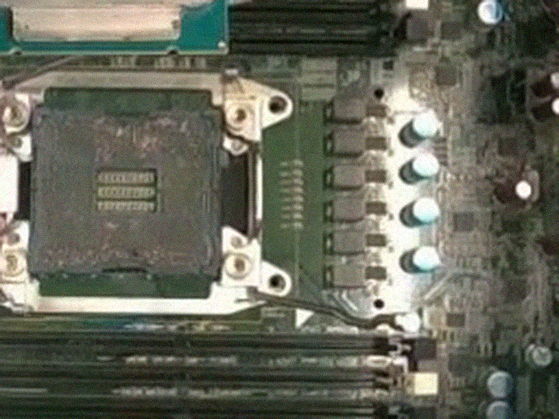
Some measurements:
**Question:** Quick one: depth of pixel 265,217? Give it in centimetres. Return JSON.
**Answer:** {"result_cm": 27.4}

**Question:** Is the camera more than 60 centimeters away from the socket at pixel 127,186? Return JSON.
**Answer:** {"result": false}

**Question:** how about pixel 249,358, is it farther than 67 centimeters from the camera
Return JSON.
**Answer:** {"result": false}

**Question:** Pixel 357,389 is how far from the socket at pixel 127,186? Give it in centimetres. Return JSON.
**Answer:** {"result_cm": 9.5}

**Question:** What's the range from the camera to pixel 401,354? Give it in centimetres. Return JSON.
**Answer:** {"result_cm": 26.5}

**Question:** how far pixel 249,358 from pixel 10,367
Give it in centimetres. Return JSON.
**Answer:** {"result_cm": 7.5}

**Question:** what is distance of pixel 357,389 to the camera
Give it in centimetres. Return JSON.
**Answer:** {"result_cm": 27.0}

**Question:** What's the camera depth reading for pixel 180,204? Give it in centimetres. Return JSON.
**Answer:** {"result_cm": 26.9}

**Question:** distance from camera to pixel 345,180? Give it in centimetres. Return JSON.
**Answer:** {"result_cm": 27.4}

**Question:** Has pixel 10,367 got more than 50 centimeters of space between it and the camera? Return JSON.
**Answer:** {"result": false}

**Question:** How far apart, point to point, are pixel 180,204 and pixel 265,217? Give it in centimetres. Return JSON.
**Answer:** {"result_cm": 2.7}

